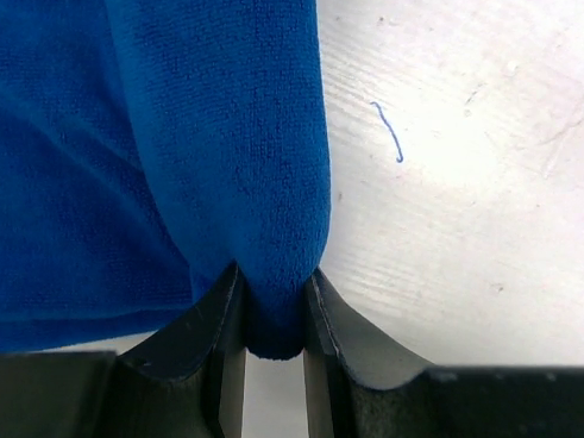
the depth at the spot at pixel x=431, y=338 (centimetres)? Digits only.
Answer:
18.1
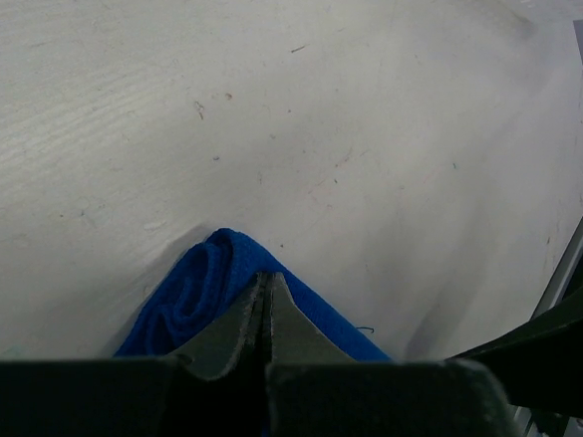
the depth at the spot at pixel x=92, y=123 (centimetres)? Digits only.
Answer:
13.0
